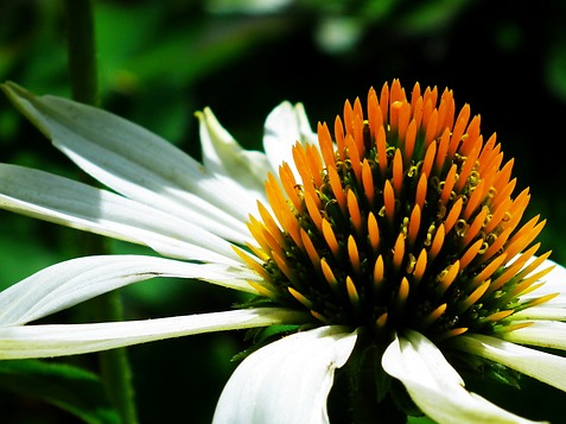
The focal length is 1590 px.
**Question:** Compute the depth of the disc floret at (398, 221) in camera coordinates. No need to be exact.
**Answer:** 18 cm

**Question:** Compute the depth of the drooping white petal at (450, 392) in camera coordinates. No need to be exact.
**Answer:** 14 cm

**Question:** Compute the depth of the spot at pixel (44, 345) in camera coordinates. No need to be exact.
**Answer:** 15 cm

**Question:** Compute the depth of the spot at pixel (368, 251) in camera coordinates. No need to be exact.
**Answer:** 17 cm

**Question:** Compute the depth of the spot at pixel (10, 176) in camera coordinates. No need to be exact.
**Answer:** 17 cm

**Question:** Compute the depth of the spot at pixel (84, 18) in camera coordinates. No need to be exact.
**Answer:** 18 cm

